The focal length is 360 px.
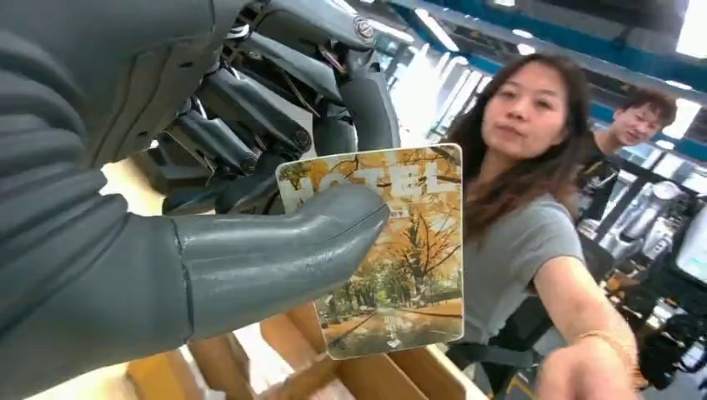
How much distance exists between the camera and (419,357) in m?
0.332

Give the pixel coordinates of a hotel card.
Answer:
(392,250)
